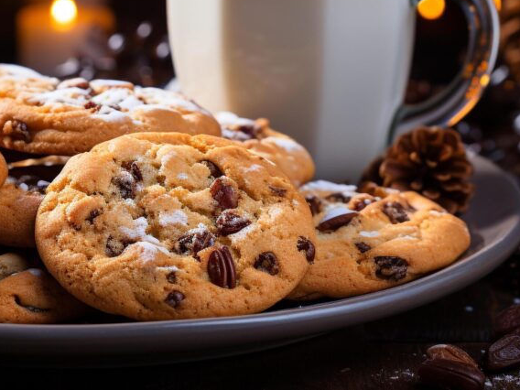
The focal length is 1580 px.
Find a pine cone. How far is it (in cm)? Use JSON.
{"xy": [427, 167], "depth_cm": 53.0}
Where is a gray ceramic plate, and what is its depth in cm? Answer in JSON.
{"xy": [92, 337], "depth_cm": 41.2}
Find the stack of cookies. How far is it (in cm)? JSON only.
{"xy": [56, 200], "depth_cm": 44.8}
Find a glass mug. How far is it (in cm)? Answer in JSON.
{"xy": [313, 11], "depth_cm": 55.9}
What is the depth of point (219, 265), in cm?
43.2
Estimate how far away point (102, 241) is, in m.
0.438
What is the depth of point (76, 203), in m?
0.444
